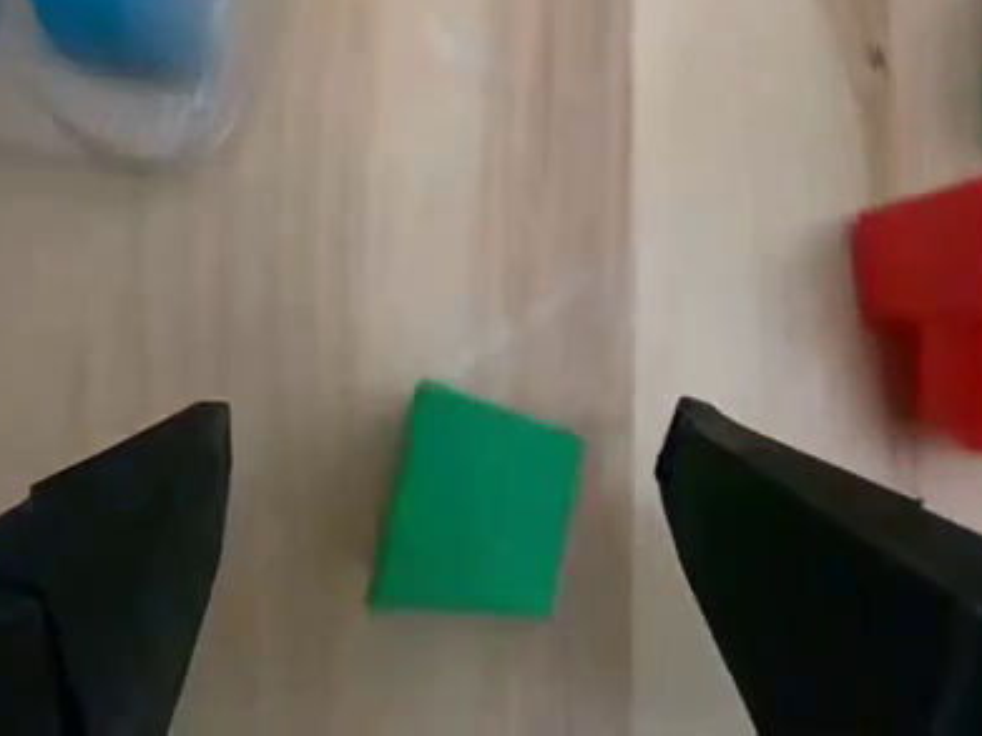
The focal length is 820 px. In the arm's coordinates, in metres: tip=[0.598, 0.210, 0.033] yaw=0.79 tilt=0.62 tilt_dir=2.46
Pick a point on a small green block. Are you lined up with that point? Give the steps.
Small green block: at (475, 506)
Where the gripper would land, going straight down: (452, 433)
Error right in the image ≈ 0.003 m
Error up in the image ≈ -0.011 m
Image right, in the arm's axes = (cos(yaw), sin(yaw)) = (cos(0.79), sin(0.79)) = (0.704, 0.710)
Image up, in the arm's axes = (-sin(yaw), cos(yaw)) = (-0.710, 0.704)
Move = error right × image right + error up × image up = 0.003 × (0.704, 0.710) + (-0.011) × (-0.710, 0.704) = (0.010, -0.006) m
New position = tip + move = (0.598, 0.210) + (0.010, -0.006) = (0.608, 0.204) m
Length of the move = √(0.010² + (-0.006)²) = 0.012 m
Lined up (within 0.02 m)? 0.012 < 0.02, so yes
